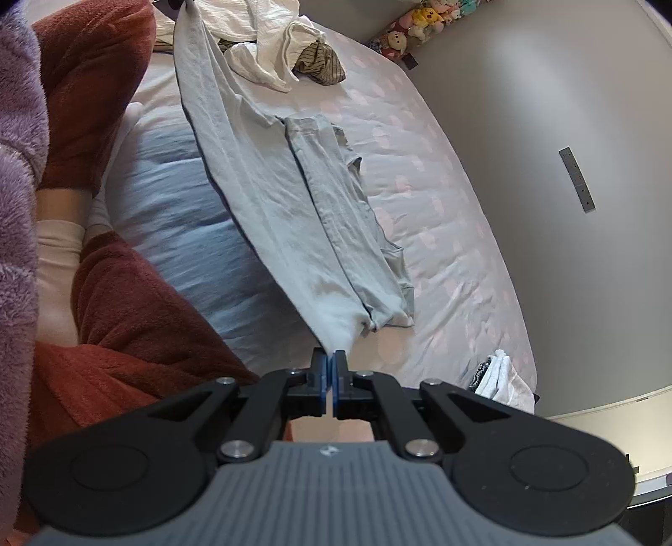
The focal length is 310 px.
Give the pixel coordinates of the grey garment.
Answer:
[285, 201]

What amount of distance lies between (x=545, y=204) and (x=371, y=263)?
177.3 cm

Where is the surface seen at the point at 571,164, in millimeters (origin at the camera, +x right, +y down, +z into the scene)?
(1549, -766, 1474)

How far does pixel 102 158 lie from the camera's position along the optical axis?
252mm

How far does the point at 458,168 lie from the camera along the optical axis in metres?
1.253

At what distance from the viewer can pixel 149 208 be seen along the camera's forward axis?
355mm

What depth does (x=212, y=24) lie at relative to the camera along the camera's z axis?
437 millimetres

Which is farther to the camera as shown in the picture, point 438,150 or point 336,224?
point 438,150

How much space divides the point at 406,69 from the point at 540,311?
2.048 metres

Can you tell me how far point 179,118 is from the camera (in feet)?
1.337

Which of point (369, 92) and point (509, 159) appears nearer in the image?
point (369, 92)

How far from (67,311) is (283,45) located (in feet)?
2.224

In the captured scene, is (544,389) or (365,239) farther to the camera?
(544,389)

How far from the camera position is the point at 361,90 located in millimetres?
835

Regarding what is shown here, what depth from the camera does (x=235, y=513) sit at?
0.039 m

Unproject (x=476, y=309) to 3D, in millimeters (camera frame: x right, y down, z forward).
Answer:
(449, 81, 892)

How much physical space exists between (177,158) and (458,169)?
3.895 ft

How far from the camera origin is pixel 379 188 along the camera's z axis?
0.709 m
